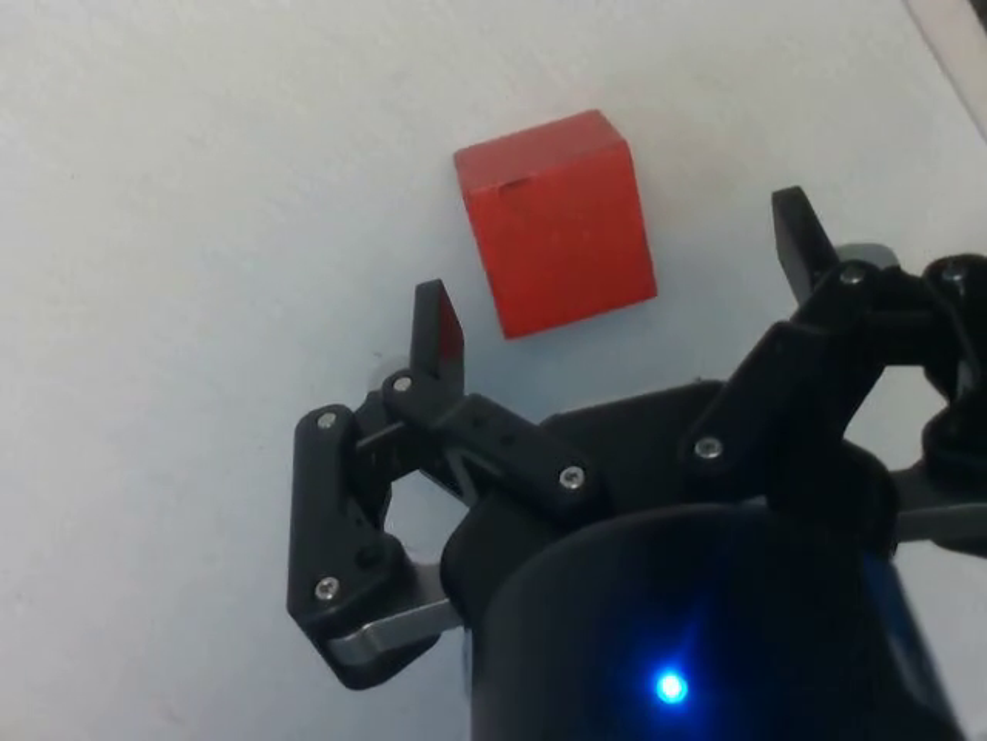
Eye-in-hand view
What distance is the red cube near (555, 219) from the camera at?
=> Approx. 0.275 metres.
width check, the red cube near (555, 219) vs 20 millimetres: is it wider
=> Yes.
